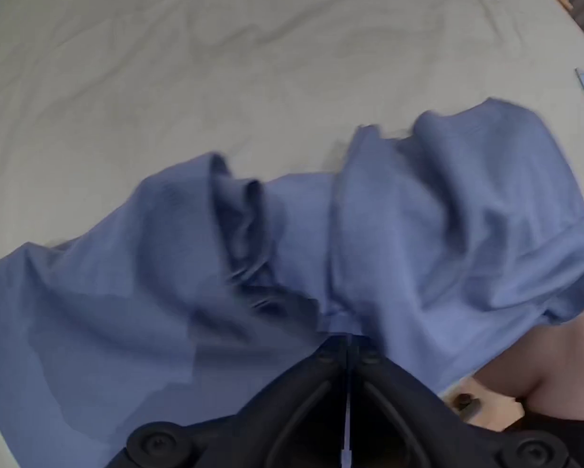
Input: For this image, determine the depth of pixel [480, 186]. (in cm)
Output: Approximately 10.4 cm
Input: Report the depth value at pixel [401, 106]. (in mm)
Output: Approximately 155 mm
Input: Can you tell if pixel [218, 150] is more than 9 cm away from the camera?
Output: Yes
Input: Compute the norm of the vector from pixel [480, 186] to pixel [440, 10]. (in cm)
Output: Approximately 23.5 cm
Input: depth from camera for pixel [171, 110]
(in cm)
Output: Approximately 13.6 cm
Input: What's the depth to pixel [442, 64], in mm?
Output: Approximately 168 mm
